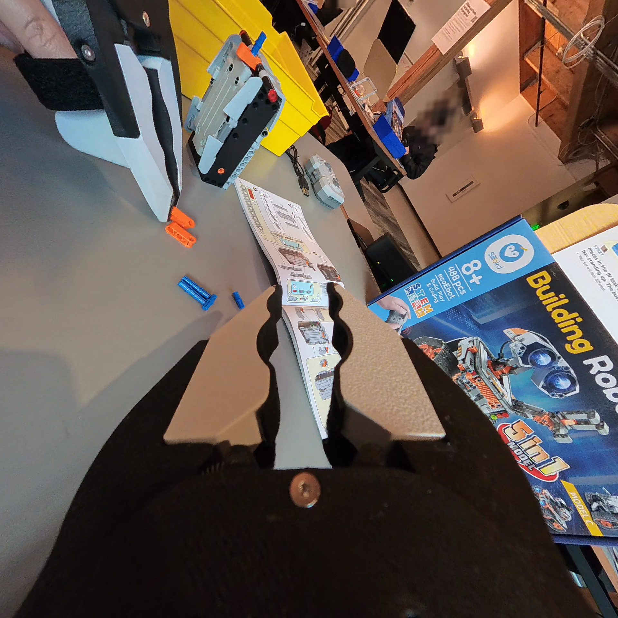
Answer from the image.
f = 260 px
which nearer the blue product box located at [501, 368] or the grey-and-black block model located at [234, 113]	the grey-and-black block model
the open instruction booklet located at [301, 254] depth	327 mm
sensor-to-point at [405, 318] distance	382 mm
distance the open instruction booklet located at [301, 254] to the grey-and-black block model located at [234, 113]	153 mm
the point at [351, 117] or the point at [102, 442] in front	the point at [102, 442]
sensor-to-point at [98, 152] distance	170 mm
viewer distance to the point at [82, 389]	132 mm
